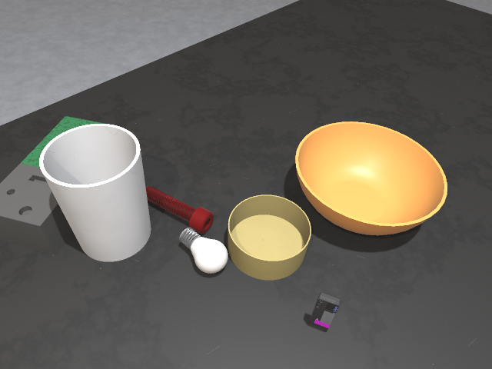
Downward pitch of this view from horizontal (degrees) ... 46
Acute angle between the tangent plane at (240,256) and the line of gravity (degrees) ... 0
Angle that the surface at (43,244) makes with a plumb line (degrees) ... 0
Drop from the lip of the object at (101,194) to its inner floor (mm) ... 105
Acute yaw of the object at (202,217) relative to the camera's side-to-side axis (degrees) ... 31
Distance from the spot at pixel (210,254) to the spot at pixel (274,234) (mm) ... 83
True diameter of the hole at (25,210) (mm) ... 11
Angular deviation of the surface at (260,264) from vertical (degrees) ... 0
